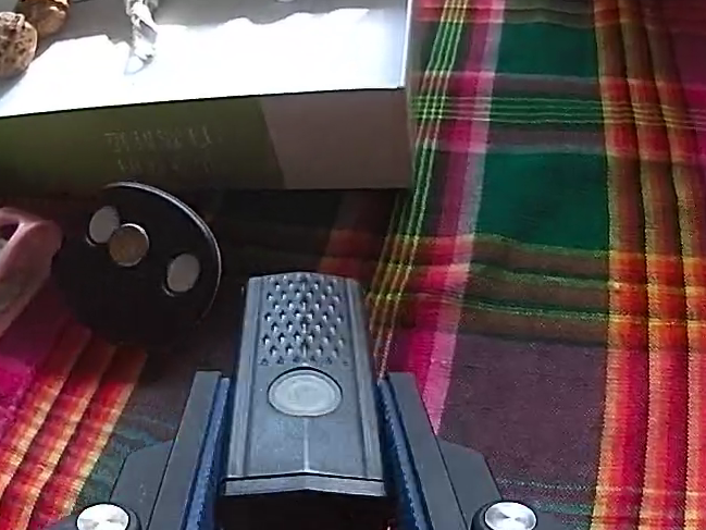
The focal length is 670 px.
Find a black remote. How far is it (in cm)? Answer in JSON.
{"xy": [304, 483], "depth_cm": 9.2}
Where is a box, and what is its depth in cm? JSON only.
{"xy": [86, 115], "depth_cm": 18.8}
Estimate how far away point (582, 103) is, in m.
0.202
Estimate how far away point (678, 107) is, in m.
0.193
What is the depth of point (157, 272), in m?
0.166
